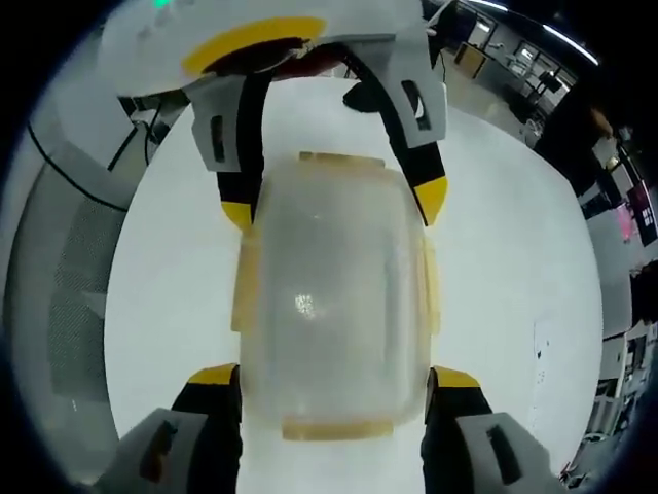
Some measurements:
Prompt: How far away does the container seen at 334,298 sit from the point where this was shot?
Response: 16.5 centimetres

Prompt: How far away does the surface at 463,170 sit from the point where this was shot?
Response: 25.7 centimetres

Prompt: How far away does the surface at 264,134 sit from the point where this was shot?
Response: 24.0 centimetres

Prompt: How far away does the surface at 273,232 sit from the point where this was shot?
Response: 17.8 centimetres

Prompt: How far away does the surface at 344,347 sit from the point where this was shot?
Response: 15.3 centimetres

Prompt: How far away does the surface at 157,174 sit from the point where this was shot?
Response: 21.2 centimetres

